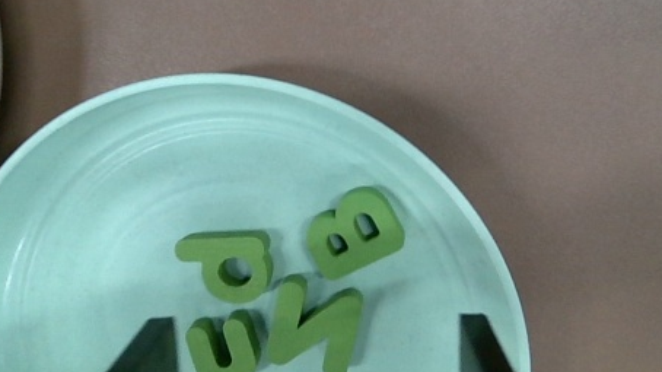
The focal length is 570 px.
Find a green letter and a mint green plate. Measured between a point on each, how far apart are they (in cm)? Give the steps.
Green letter: pixel (296, 333), depth: about 19.8 cm
Mint green plate: pixel (63, 267), depth: about 21.1 cm
Difference in the image plane: about 9.1 cm
Depth difference = 21.1 - 19.8 = 1.3 cm
Straight-line distance = sqrt(difference in the image plane^2 + depth difference^2) = sqrt(9.1^2 + 1.3^2) = 9.2 cm
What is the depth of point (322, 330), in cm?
19.7
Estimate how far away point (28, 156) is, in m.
0.185
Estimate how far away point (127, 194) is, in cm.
20.6
